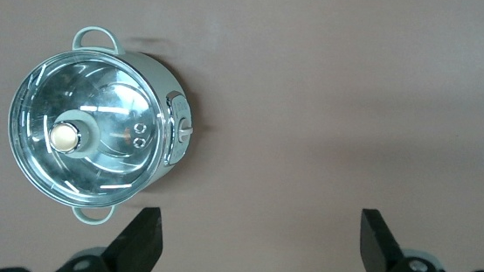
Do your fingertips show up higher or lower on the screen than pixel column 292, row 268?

higher

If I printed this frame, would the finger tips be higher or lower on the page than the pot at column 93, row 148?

lower

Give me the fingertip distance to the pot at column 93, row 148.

roughly 41.8 cm

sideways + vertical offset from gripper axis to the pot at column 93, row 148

left: 26.4 cm, down: 3.8 cm

